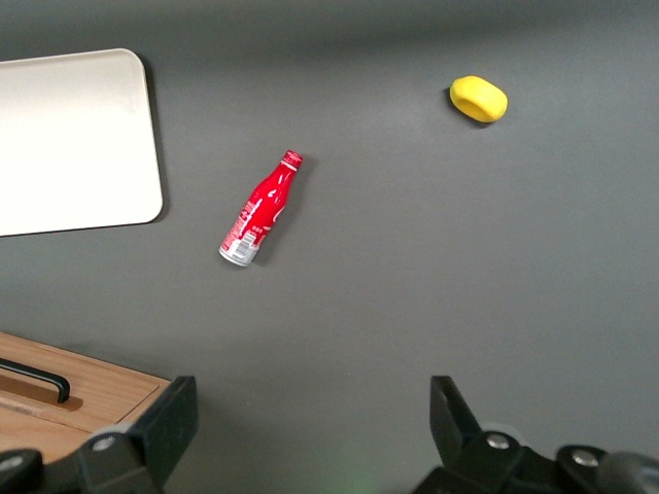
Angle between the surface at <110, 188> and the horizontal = 0 deg
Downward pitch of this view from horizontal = 84 deg
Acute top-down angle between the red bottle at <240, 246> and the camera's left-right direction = 58 deg
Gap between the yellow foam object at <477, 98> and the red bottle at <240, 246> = 23.2 cm
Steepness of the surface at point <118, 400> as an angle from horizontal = 90 deg
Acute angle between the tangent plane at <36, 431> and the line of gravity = 44 deg
